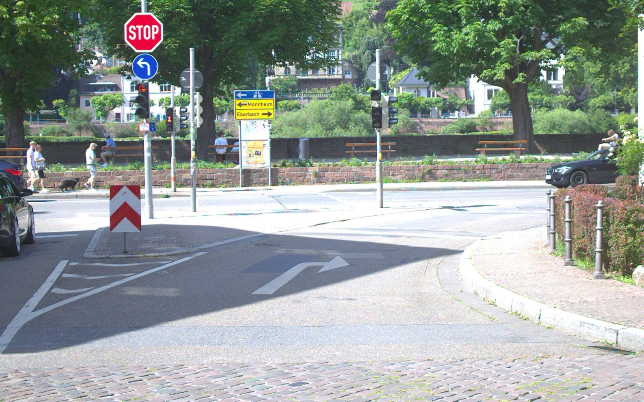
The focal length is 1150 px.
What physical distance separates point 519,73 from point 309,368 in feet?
144

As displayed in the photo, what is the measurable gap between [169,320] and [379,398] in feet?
14.1

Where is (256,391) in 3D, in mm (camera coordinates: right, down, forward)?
(-434, 1323, 7878)

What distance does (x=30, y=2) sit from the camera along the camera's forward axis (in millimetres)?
41205

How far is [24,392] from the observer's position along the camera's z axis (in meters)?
7.93

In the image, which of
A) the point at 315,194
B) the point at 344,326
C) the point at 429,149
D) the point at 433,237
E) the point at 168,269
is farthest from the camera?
the point at 429,149

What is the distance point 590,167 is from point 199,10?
15.6 metres

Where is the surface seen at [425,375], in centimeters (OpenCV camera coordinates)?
(78, 131, 849)

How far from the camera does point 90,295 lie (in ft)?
44.6

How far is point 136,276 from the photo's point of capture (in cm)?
1552

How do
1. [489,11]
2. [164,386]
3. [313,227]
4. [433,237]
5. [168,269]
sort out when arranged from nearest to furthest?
1. [164,386]
2. [168,269]
3. [433,237]
4. [313,227]
5. [489,11]

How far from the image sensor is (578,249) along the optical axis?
1681 cm

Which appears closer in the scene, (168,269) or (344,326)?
(344,326)

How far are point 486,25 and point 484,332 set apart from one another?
38072 millimetres

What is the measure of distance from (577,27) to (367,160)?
10914mm

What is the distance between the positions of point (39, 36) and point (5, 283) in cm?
2948

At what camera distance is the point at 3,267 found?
17281 millimetres

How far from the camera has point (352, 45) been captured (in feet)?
151

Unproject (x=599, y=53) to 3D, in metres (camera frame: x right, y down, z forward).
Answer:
(11.71, -5.98, 48.19)

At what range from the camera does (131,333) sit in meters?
10.7

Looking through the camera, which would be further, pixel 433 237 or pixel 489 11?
pixel 489 11

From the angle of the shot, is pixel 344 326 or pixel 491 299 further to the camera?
pixel 491 299

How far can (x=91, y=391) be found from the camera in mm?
7955
